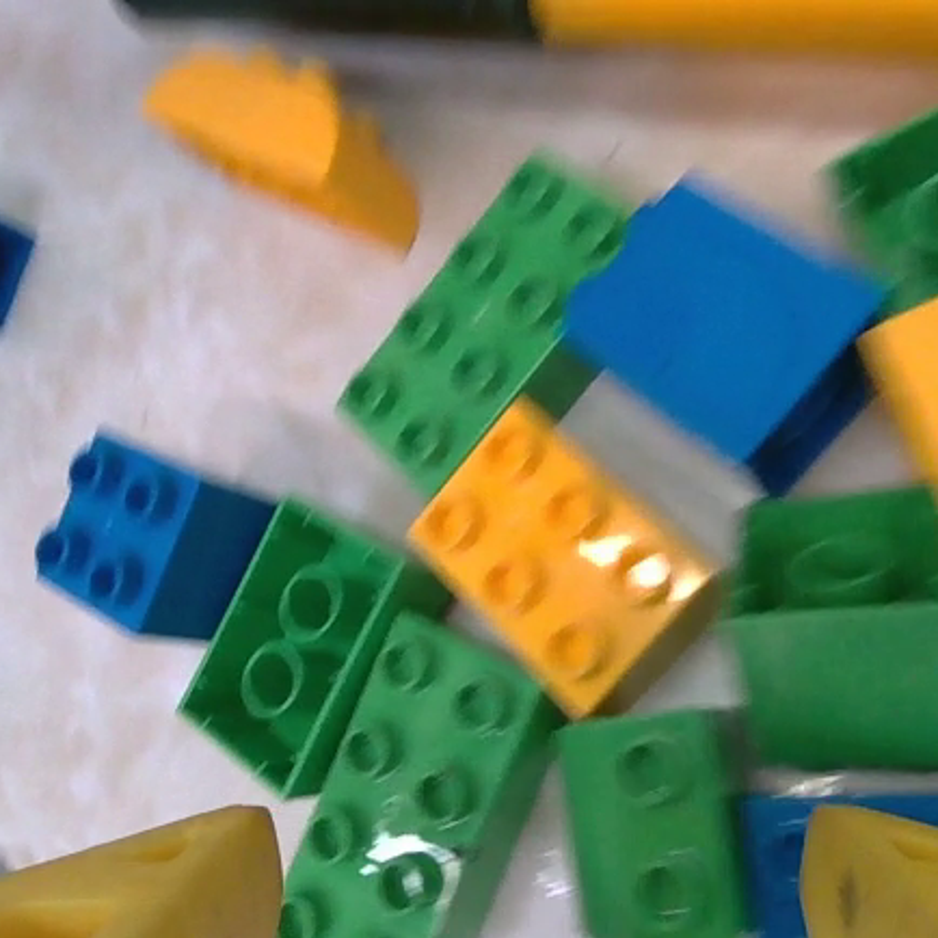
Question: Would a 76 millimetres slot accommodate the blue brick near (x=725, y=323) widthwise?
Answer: yes

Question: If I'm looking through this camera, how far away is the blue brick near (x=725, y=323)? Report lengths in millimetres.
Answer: 126 millimetres

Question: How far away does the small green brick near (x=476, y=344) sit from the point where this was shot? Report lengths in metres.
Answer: 0.158 metres

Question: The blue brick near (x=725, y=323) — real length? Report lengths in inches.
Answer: 1.8 inches

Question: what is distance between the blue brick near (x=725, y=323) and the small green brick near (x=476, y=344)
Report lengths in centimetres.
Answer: 5.1 centimetres

